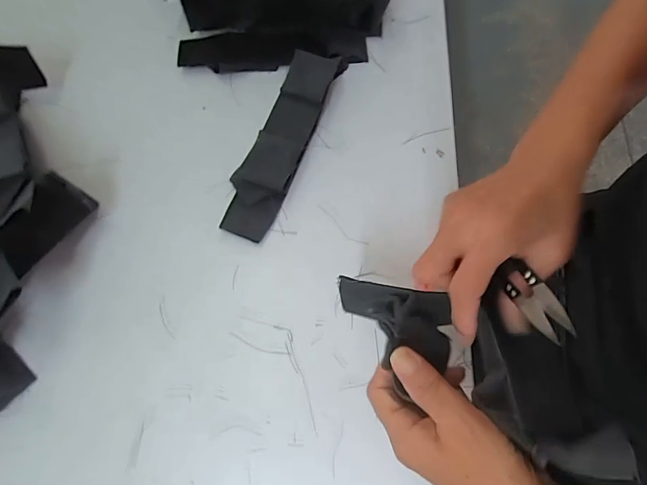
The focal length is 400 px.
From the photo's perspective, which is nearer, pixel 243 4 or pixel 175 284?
pixel 175 284

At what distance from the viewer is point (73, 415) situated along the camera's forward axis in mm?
336

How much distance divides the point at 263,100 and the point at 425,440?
344 mm

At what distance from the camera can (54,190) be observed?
35.7cm

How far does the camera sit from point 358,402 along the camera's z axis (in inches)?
12.79

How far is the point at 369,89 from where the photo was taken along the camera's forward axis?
42.6cm

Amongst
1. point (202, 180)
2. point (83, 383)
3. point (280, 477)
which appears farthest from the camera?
point (202, 180)

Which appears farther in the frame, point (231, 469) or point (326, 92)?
point (326, 92)

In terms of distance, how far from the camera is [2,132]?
1.255 feet

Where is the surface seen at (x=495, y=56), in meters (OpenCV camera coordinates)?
(0.574, -0.617, 1.315)

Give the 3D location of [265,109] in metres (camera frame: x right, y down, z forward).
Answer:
(-0.057, -0.132, 0.407)

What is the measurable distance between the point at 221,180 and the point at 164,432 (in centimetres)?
22.8

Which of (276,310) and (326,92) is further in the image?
(326,92)

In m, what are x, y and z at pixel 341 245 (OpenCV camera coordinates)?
(0.017, 0.003, 0.372)

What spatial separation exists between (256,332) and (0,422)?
217mm

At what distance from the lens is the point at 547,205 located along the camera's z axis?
0.725 feet

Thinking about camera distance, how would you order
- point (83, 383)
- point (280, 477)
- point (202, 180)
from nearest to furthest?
point (280, 477) → point (83, 383) → point (202, 180)

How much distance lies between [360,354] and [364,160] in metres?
0.19

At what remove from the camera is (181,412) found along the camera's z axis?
0.33 meters

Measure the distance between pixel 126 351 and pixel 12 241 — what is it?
0.12m

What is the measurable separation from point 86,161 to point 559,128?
0.41 meters

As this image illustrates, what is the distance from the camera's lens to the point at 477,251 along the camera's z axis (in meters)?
0.22

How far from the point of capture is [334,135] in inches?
16.15
